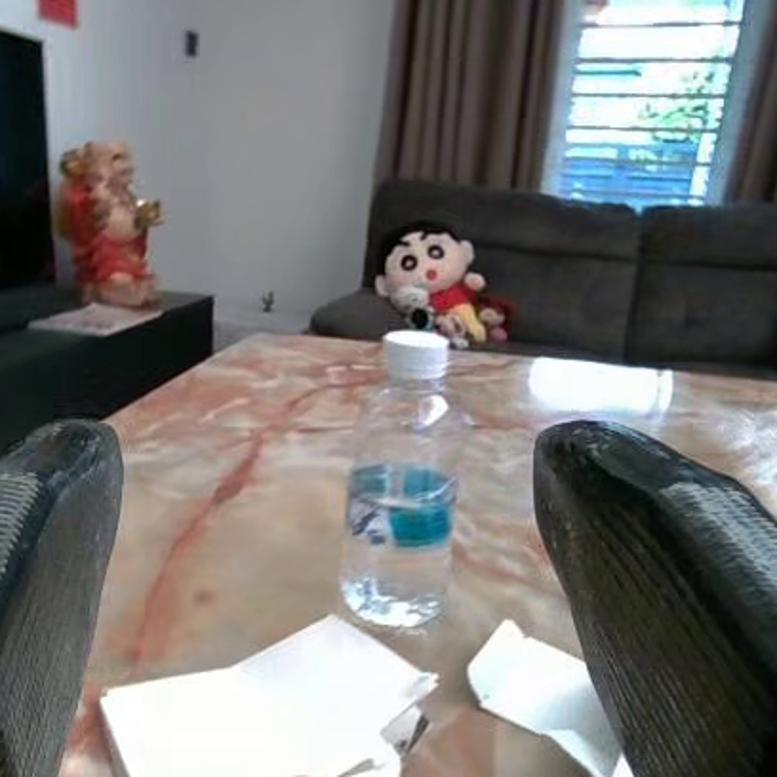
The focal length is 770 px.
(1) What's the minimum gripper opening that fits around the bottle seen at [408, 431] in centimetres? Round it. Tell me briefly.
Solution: Somewhere near 5 cm.
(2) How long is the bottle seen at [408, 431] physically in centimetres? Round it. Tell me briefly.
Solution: About 14 cm.
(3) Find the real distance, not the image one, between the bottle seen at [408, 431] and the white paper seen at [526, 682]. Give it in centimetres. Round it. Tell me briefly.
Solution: Approximately 11 cm.
